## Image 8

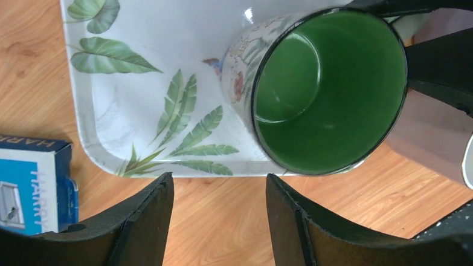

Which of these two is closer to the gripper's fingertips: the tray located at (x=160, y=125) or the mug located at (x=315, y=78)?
The tray
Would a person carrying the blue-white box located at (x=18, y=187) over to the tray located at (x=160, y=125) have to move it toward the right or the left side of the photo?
Right
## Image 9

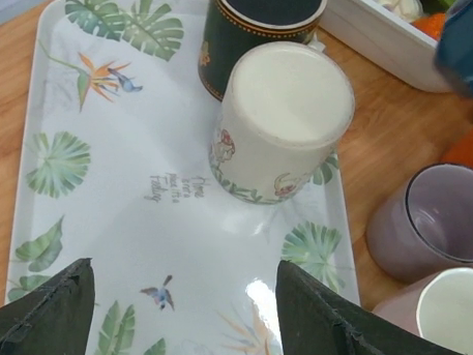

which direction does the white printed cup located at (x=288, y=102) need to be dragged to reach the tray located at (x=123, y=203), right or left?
Left
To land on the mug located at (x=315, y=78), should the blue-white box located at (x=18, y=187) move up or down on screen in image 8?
Up
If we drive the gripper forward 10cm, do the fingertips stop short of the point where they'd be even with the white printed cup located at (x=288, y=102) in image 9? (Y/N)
Y
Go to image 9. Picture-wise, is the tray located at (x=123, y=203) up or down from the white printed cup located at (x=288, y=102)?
Down
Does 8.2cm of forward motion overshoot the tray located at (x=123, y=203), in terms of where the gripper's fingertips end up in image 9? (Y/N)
N
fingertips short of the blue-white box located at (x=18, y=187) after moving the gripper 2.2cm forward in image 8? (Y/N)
Y
